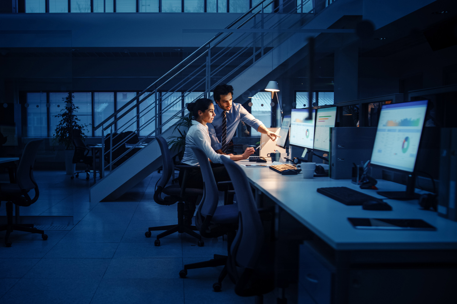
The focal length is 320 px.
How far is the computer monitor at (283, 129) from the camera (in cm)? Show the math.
Opposite edges: (287, 115), (280, 147)
Real span ~ 34.0 cm
Span in pixels = sqrt((287 - 280)**2 + (147 - 115)**2) = 33 px
Distance = focal length * real span / span in pixels = 320 * 34.0 / 33 = 329.7 cm
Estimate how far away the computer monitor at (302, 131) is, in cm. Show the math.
Opposite edges: (304, 109), (301, 146)
Real span ~ 33.3 cm
Span in pixels = sqrt((304 - 301)**2 + (146 - 109)**2) = 37 px
Distance = focal length * real span / span in pixels = 320 * 33.3 / 37 = 288.0 cm
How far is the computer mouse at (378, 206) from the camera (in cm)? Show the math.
Opposite edges: (362, 206), (391, 207)
Real span ~ 12.1 cm
Span in pixels = sqrt((391 - 362)**2 + (207 - 206)**2) = 29 px
Distance = focal length * real span / span in pixels = 320 * 12.1 / 29 = 133.5 cm
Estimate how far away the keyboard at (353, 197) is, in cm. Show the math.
Opposite edges: (316, 190), (382, 201)
Real span ~ 31.4 cm
Span in pixels = sqrt((382 - 316)**2 + (201 - 190)**2) = 67 px
Distance = focal length * real span / span in pixels = 320 * 31.4 / 67 = 150.0 cm
